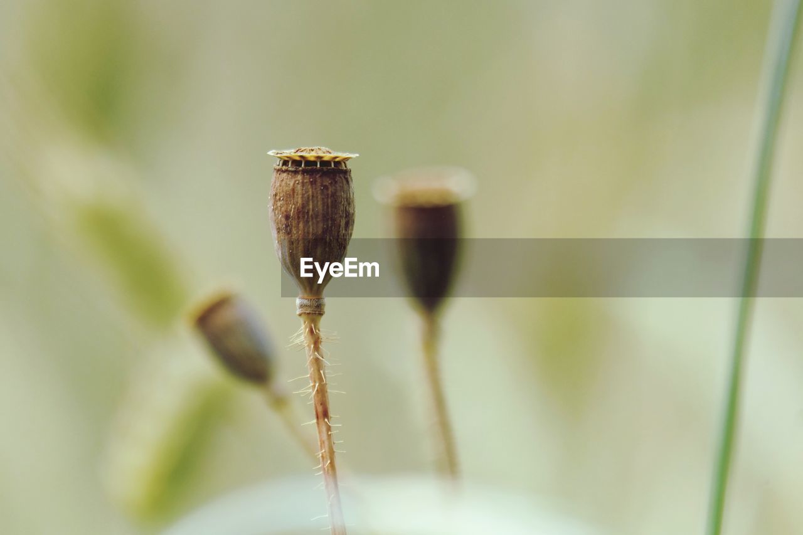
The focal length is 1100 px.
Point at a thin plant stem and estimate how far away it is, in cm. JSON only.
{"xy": [438, 396], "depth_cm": 12.3}
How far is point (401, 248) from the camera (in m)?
0.128
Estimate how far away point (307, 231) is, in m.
0.096
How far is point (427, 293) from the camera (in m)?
0.129
